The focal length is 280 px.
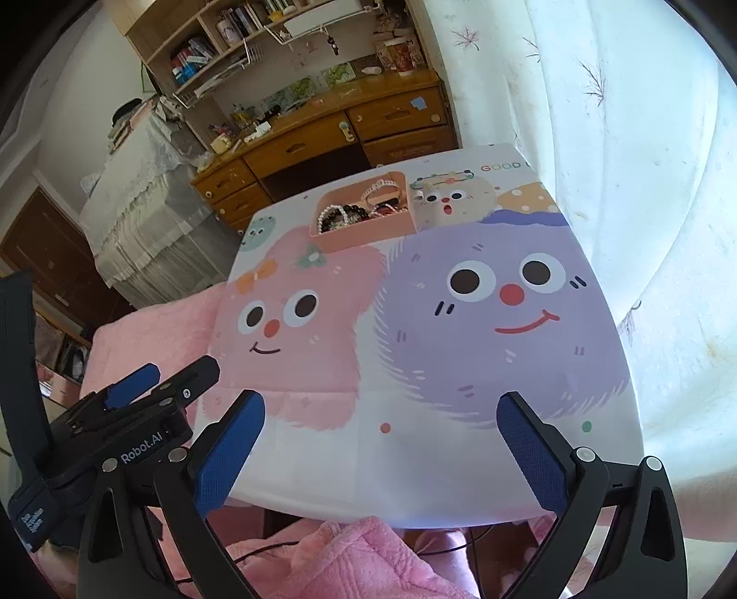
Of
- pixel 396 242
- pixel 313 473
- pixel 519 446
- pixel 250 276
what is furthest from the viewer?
pixel 250 276

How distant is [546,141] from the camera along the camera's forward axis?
13.00 inches

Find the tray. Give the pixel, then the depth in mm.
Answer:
(363,232), 447 mm

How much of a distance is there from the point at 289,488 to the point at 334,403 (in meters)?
0.14

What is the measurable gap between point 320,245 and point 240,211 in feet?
3.46

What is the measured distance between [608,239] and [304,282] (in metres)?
0.47

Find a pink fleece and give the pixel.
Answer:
(349, 557)

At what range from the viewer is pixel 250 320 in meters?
0.48

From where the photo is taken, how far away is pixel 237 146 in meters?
0.99

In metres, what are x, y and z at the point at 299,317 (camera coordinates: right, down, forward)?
(-0.129, 0.000, 0.440)

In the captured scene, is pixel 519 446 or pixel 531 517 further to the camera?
pixel 531 517

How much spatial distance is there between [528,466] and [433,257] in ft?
1.18

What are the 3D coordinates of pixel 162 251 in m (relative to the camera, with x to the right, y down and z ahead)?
(-1.312, -0.396, 1.296)

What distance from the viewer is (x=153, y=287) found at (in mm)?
1542

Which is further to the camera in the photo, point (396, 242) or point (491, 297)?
point (396, 242)

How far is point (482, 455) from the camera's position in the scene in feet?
0.86

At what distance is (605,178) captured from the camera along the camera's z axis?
0.676 feet

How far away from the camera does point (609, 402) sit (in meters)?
0.23

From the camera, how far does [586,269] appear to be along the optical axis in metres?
0.31
